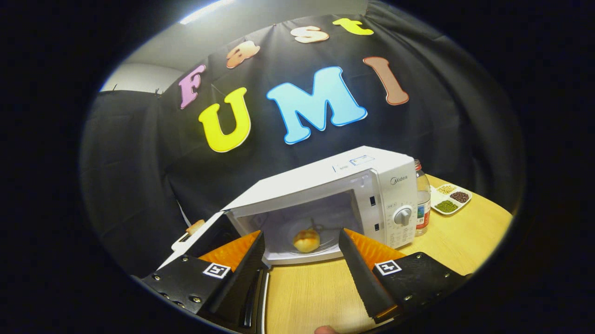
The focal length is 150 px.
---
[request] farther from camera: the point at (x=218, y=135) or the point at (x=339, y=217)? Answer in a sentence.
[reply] As for the point at (x=218, y=135) and the point at (x=339, y=217), the farther away is the point at (x=218, y=135).
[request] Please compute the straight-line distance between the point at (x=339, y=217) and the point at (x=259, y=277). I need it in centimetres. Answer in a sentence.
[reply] The distance separating the point at (x=339, y=217) and the point at (x=259, y=277) is roughly 28.6 centimetres.
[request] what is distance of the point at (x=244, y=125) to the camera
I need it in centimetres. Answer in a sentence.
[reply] The distance between the lens and the point at (x=244, y=125) is 61.3 centimetres.
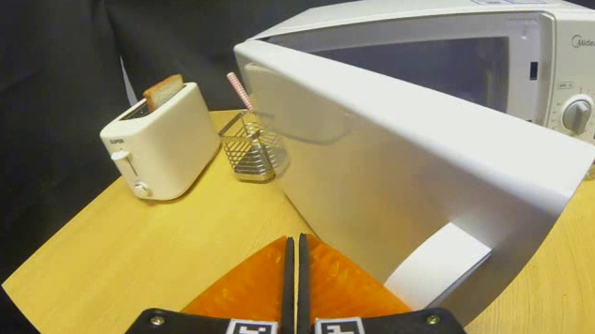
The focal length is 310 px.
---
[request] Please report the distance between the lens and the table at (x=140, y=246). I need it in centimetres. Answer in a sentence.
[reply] Looking through the camera, the table at (x=140, y=246) is about 40.9 centimetres away.
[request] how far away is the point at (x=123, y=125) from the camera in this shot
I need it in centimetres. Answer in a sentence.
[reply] The image puts the point at (x=123, y=125) at a depth of 41.5 centimetres.
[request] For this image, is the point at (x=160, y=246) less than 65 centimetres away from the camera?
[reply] yes
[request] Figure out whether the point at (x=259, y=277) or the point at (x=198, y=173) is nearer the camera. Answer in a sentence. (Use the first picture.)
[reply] Between the point at (x=259, y=277) and the point at (x=198, y=173), the nearer to the camera turns out to be the point at (x=259, y=277).
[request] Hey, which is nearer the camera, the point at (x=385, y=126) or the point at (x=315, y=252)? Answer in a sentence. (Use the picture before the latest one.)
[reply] Between the point at (x=385, y=126) and the point at (x=315, y=252), the lens is nearest to the point at (x=315, y=252).
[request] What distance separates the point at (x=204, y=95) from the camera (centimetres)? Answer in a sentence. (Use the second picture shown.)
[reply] The depth at the point at (x=204, y=95) is 82.4 centimetres.
